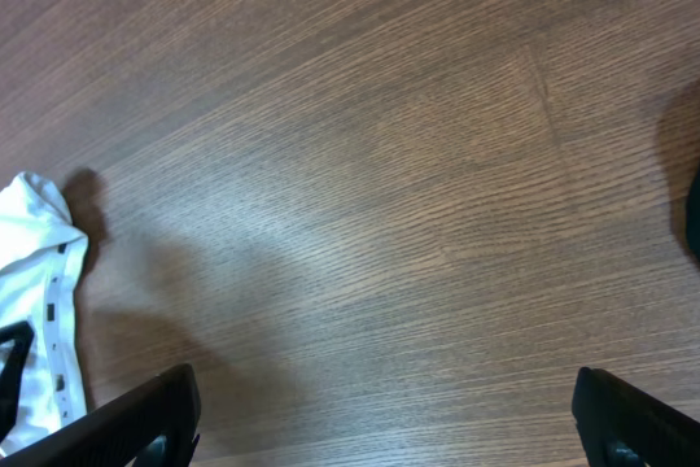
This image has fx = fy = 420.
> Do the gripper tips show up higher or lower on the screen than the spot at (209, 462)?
Higher
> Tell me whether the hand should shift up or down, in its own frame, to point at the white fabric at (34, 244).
Down
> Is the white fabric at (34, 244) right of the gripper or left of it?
Left
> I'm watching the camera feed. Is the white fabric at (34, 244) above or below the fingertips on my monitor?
Above
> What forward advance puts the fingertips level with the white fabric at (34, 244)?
Around 21.5 centimeters
